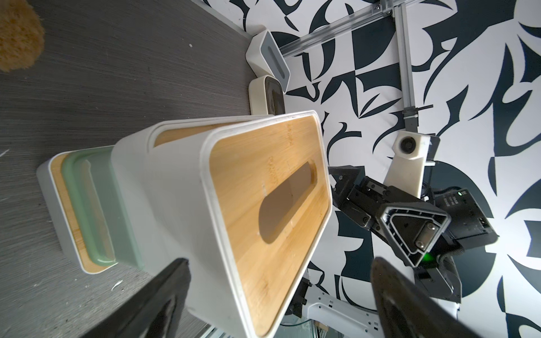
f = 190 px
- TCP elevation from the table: 33 cm
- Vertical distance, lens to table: 38 cm
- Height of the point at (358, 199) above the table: 33 cm
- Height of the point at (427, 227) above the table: 41 cm
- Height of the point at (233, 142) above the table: 31 cm
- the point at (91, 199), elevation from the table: 12 cm
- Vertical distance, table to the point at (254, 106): 2 cm
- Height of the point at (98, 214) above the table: 12 cm
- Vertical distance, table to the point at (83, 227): 10 cm
